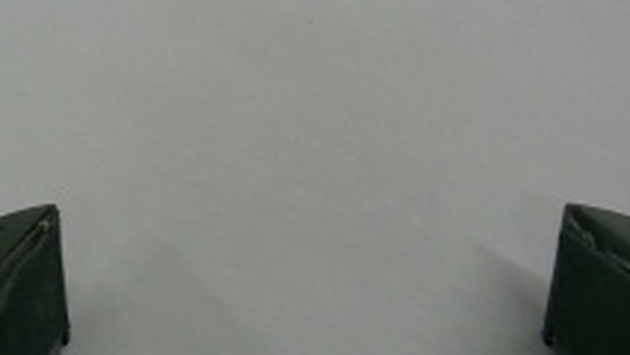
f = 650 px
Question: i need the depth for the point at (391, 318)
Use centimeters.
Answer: Roughly 10.8 centimeters from the viewpoint.

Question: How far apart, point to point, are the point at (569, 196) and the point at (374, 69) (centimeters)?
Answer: Best guess: 4.5 centimeters.

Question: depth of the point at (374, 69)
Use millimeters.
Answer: About 134 millimeters from the camera.

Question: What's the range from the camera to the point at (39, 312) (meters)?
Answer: Roughly 0.078 meters from the viewpoint.

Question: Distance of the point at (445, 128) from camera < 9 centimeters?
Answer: No.

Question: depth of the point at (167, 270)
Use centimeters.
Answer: About 10.8 centimeters from the camera.

